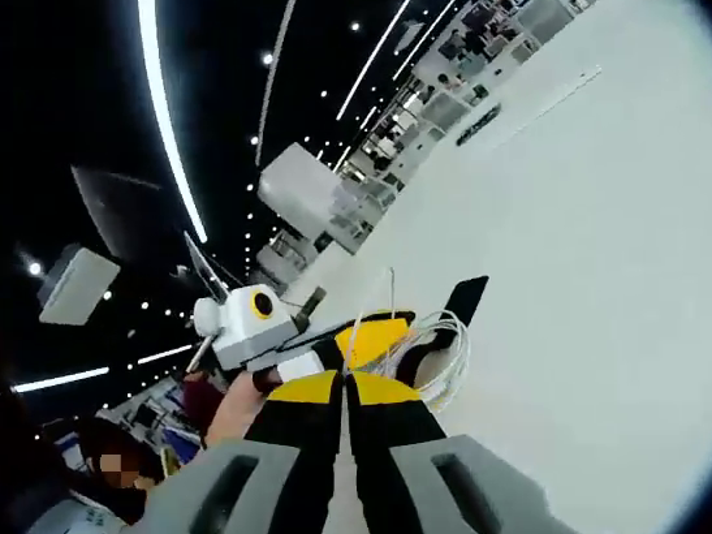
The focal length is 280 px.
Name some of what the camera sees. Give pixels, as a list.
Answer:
- table [607,283]

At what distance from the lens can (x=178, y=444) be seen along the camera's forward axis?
1.157 metres

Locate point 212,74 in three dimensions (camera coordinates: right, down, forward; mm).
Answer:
(-1495, -2022, 2088)

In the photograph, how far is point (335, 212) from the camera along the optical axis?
4.784 m

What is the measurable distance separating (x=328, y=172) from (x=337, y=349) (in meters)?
5.358

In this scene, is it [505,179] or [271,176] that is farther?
[271,176]

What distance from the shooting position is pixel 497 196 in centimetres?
24.5

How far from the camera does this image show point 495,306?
15.3 centimetres

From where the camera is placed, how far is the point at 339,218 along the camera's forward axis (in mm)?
4828

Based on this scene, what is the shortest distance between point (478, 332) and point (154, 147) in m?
3.236

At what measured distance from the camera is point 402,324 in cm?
18.2

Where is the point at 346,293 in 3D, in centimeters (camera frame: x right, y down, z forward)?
(-1.8, 5.2, 53.5)

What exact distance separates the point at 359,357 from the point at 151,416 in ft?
21.168

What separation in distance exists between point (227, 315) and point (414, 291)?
184 millimetres

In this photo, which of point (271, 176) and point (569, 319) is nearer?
point (569, 319)

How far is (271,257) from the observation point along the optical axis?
5203 mm

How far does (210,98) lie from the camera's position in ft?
7.768

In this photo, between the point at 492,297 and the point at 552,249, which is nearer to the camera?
the point at 552,249
